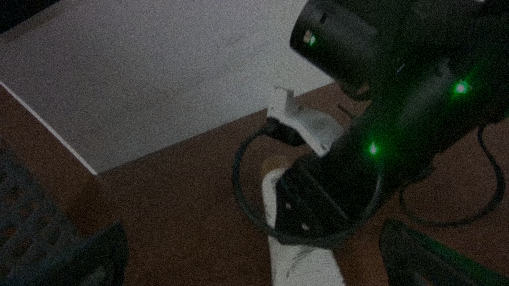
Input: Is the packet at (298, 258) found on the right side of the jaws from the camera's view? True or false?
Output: true
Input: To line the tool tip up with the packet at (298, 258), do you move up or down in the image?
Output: down
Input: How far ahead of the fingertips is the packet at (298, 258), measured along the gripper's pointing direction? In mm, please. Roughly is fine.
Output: 83 millimetres
